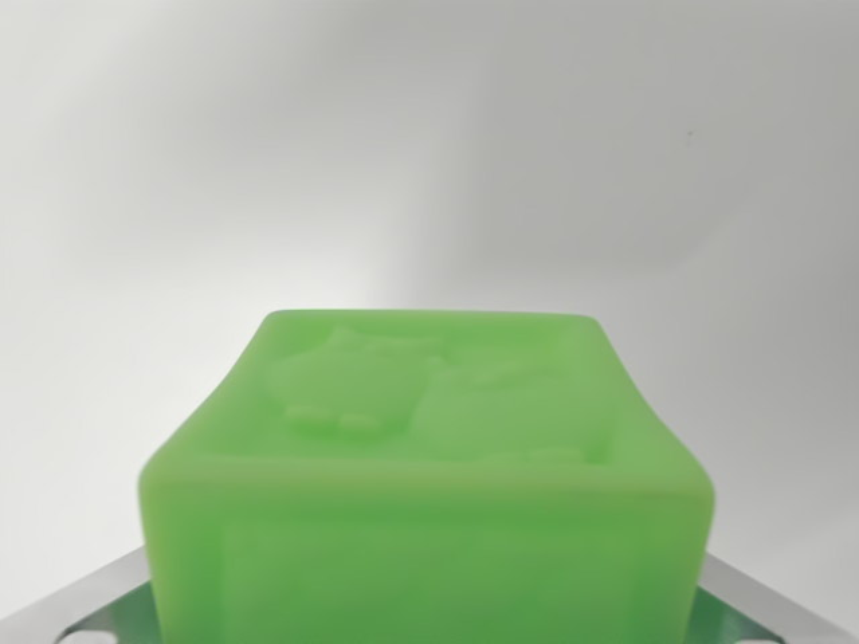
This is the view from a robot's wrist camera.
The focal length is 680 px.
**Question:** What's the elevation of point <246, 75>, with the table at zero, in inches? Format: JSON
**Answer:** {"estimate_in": 0.0}

